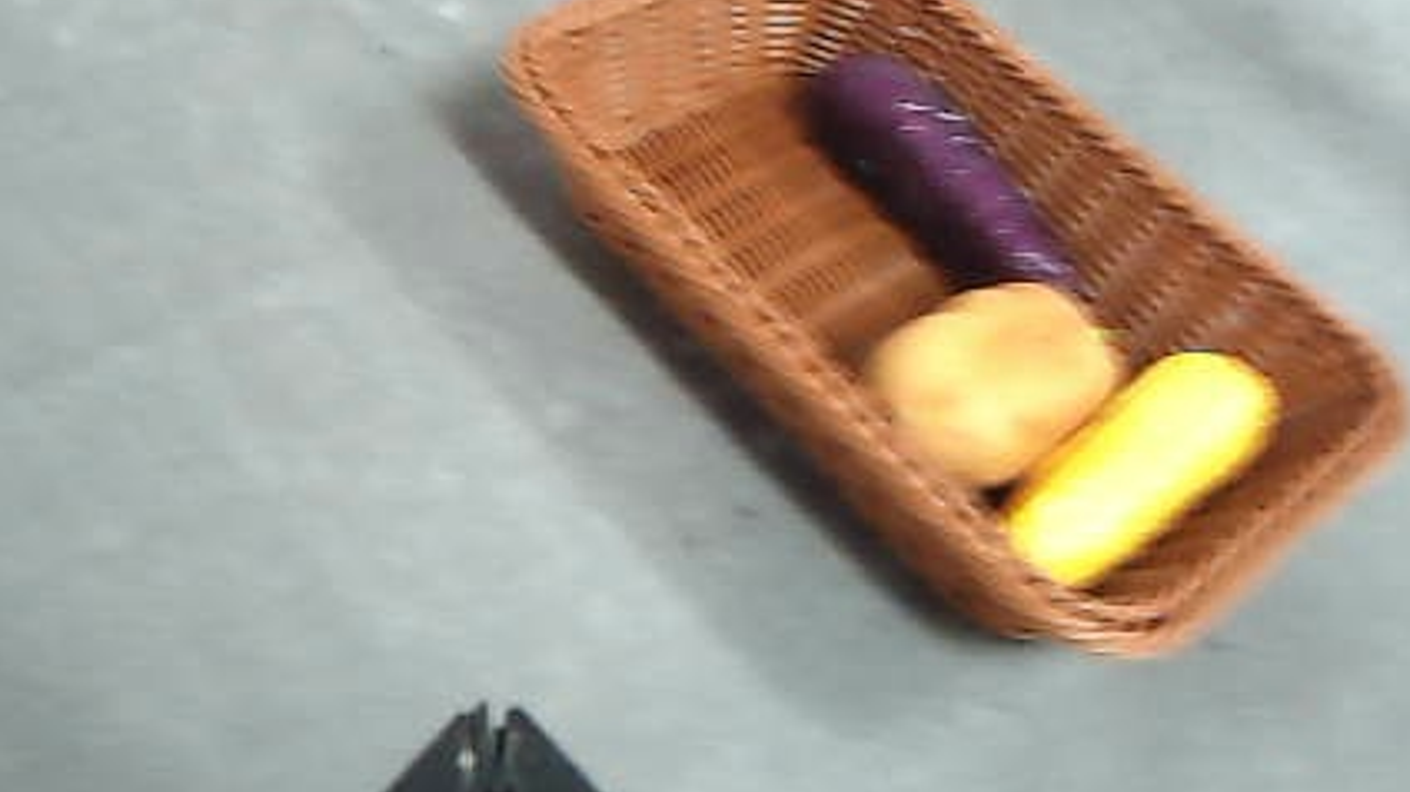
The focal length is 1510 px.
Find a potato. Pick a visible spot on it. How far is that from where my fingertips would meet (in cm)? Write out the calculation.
Where the fingertips would meet: pixel (490, 760), depth ~ 13.3 cm
Potato: pixel (995, 384), depth ~ 48.8 cm
Ahead = object depth - fingertip depth = 48.8 - 13.3 = 35.5 cm
Right of the fingertips ~ 16.3 cm
Down from the fingertips ~ -5.0 cm
Distance = sqrt(ahead**2 + right**2 + down**2) = sqrt(35.5**2 + 16.3**2 + (-5.0)**2) = 39.4 cm
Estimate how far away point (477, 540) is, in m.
0.481
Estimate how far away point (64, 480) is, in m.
0.467
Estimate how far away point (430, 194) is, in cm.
57.0
